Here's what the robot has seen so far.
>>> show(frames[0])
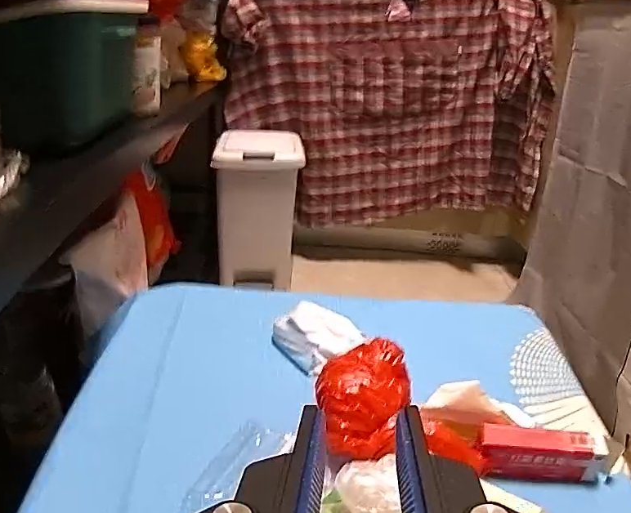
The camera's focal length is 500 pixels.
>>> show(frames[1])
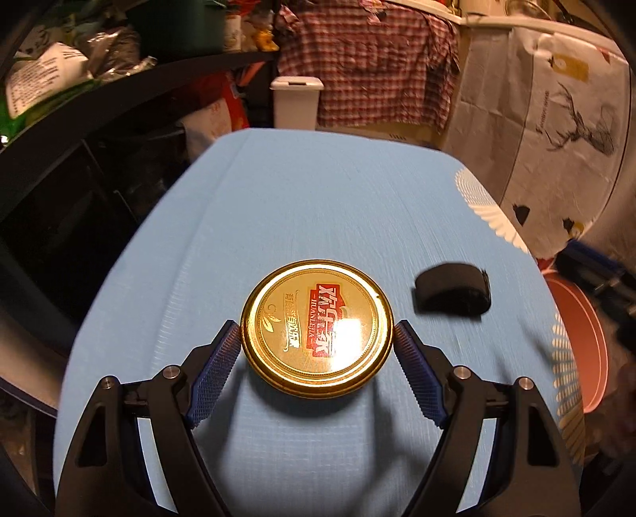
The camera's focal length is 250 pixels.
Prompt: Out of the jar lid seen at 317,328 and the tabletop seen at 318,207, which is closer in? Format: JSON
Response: {"answer": "jar lid"}

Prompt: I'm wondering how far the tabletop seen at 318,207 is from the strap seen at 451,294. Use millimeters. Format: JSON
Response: {"answer_mm": 152}

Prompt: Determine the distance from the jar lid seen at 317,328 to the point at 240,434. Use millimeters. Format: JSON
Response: {"answer_mm": 79}

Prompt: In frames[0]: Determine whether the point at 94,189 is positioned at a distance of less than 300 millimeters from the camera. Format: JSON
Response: {"answer": false}

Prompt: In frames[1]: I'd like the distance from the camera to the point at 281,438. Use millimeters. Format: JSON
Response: {"answer_mm": 109}

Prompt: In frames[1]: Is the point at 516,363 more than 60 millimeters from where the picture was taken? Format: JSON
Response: {"answer": true}

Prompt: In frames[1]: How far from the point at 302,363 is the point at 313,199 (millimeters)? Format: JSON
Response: {"answer_mm": 187}

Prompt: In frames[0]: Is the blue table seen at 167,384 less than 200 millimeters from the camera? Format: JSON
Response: {"answer": false}

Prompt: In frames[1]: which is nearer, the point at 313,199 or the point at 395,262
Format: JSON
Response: {"answer": "point at 395,262"}

